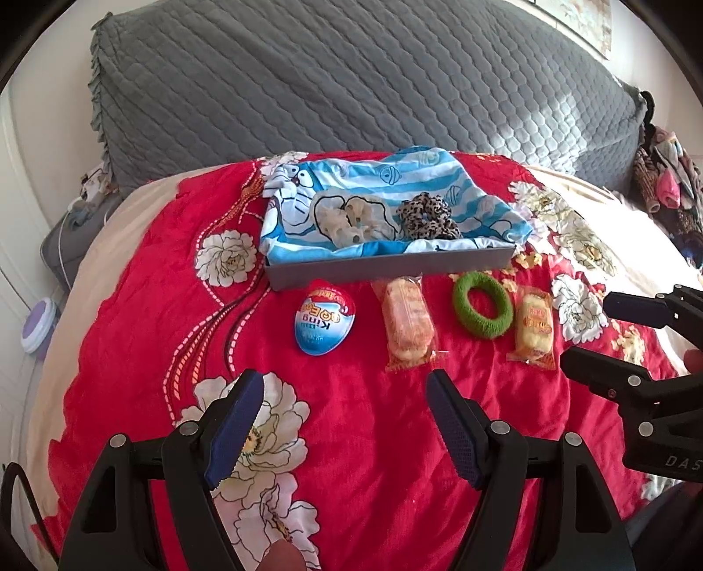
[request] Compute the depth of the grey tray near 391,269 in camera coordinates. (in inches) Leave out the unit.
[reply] 11.6
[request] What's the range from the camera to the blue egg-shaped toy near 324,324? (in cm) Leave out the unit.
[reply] 23.5
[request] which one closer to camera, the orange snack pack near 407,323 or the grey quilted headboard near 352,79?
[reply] orange snack pack
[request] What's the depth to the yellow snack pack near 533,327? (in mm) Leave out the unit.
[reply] 229
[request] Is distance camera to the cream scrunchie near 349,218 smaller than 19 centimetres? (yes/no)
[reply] no
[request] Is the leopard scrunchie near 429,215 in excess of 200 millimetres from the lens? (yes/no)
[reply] yes
